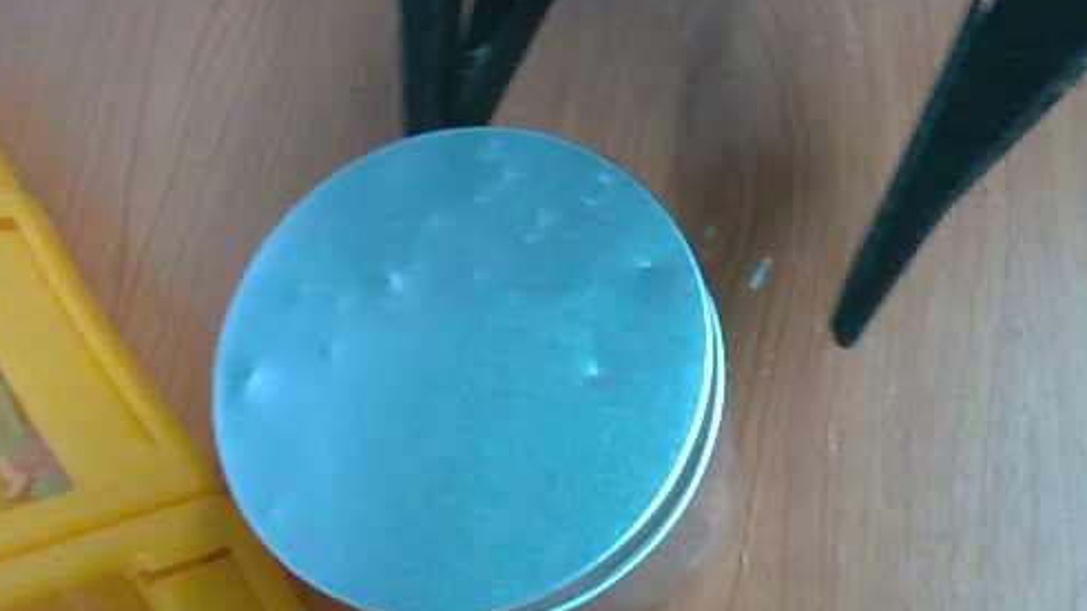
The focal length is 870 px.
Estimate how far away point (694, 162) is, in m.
0.257
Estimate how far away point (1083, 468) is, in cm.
21.8
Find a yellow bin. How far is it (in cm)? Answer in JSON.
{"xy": [67, 587], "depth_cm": 18.1}
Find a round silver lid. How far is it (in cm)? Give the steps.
Pixel: (461, 373)
Edges: (215, 375), (709, 375)
Size in the image = 709 - 215 = 494 px
Actual size ≈ 8.2 cm
Depth = focal length * actual size / size in the image = 870 * 8.2 / 494 = 14.4 cm
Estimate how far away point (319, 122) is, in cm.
28.0
